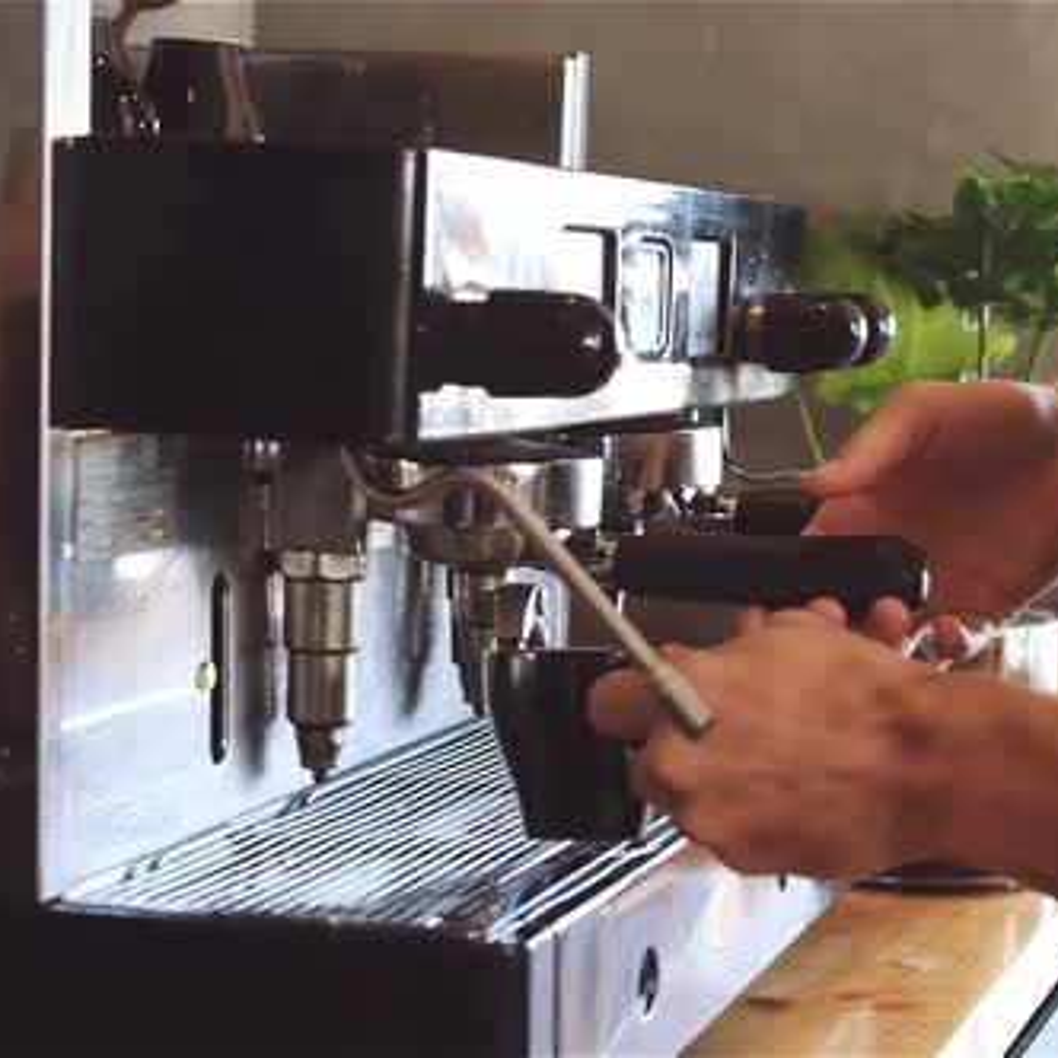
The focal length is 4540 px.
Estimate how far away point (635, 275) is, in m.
2.459
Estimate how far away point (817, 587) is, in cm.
225.2
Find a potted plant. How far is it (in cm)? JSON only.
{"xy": [1021, 291], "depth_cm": 339.9}
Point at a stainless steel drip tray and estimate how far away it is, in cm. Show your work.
Location: (384, 855)
Opposite edges: (65, 900), (677, 836)
Apparent size = sqrt((677 - 65)^2 + (900 - 836)^2) = 615 px
Actual size: about 31.6 cm
Depth = focal length * actual size / apparent size = 4540 * 31.6 / 615 = 233.3 cm
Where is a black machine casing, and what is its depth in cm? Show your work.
Location: (377, 291)
Opposite edges: (58, 291), (779, 285)
Apparent size = sqrt((779 - 58)^2 + (291 - 285)^2) = 721 px
Actual size: about 34.2 cm
Depth = focal length * actual size / apparent size = 4540 * 34.2 / 721 = 215.4 cm
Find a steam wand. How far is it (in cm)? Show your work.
Location: (559, 565)
Opposite edges: (342, 450), (712, 712)
Apparent size = sqrt((712 - 342)^2 + (712 - 450)^2) = 453 px
Actual size: about 20.4 cm
Depth = focal length * actual size / apparent size = 4540 * 20.4 / 453 = 204.5 cm
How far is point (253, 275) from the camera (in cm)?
214.2
